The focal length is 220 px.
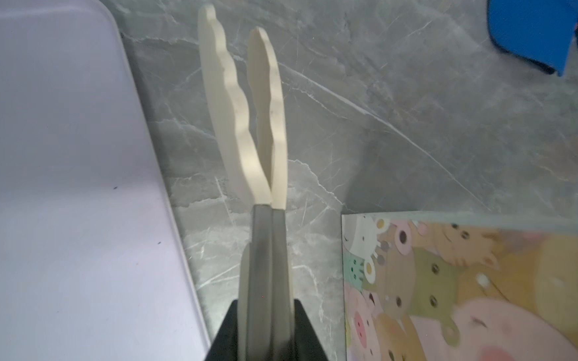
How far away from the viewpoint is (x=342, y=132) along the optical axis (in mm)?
270

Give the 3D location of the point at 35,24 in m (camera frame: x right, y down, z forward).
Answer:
(-0.222, -0.129, 0.174)

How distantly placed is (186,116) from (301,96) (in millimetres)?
127

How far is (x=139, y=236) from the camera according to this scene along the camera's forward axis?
0.185 m

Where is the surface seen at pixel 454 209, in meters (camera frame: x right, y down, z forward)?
(0.215, 0.037, 0.313)

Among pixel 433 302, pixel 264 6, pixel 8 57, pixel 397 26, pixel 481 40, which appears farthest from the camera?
pixel 481 40

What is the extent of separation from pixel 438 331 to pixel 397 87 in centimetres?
26.1

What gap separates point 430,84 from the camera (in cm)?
32.2

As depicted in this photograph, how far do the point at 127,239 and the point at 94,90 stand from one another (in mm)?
129

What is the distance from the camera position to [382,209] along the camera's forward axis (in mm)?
277

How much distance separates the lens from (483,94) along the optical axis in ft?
1.152

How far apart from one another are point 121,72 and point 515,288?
30.3 cm

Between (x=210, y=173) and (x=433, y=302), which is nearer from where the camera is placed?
(x=433, y=302)

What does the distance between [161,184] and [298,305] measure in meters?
0.166

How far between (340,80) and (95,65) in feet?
0.830

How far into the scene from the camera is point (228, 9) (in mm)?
239

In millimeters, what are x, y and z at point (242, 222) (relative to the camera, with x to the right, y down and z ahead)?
(-49, 41, 220)

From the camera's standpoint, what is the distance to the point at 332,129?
10.45 inches

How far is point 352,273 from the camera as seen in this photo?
0.749ft

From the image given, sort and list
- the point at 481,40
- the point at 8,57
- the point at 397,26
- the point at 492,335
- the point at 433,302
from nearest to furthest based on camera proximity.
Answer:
1. the point at 492,335
2. the point at 433,302
3. the point at 8,57
4. the point at 397,26
5. the point at 481,40

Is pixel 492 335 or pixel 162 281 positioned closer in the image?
pixel 492 335

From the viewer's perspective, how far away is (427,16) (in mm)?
332

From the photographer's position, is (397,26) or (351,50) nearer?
(351,50)
